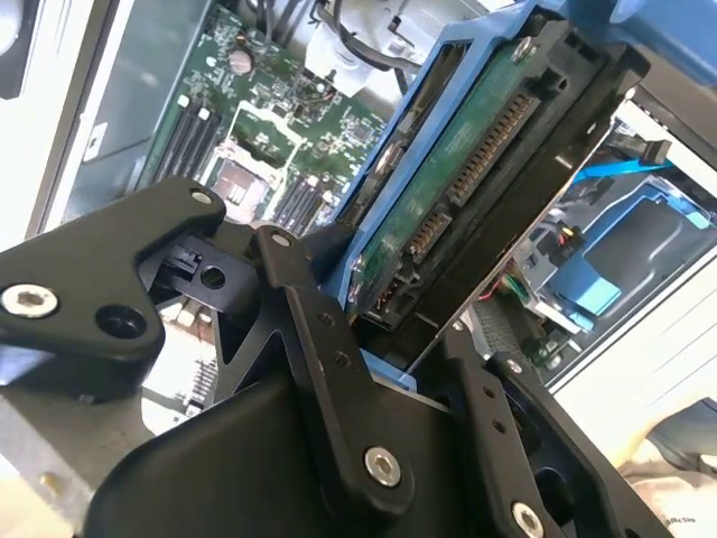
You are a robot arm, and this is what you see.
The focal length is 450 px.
- Who is nearer to the camera, point 194,237 or point 654,184? Format: JSON
- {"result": "point 194,237"}
- Which is nearer to us in this shot, point 523,181 or point 70,131? Format: JSON
- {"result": "point 523,181"}
- Can you tell me which is farther away, the disk seen at 471,178 or point 110,128? Format: JSON
- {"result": "point 110,128"}
- the depth at point 569,101 in cm? Format: JSON
- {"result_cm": 9.5}
- How far is point 464,278 from me, looking through this camera in cm? Format: JSON
- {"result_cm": 11.0}
- From point 523,181, how far is the disk seen at 471,178 in cm? Format: JSON
- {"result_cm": 1.2}
